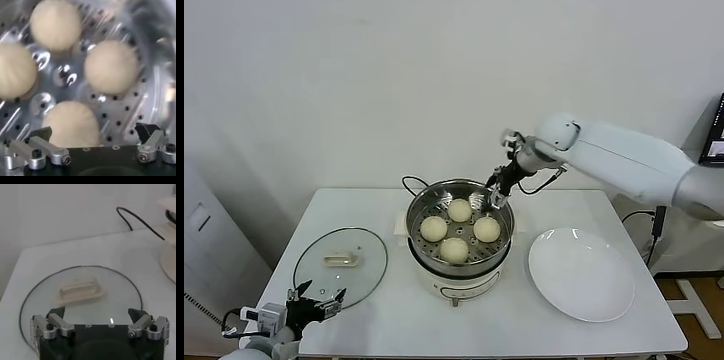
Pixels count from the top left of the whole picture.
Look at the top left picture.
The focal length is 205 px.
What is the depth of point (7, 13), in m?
0.317
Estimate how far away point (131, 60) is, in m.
0.267
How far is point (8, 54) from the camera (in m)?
0.258
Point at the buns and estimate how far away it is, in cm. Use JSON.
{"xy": [56, 22], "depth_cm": 26.7}
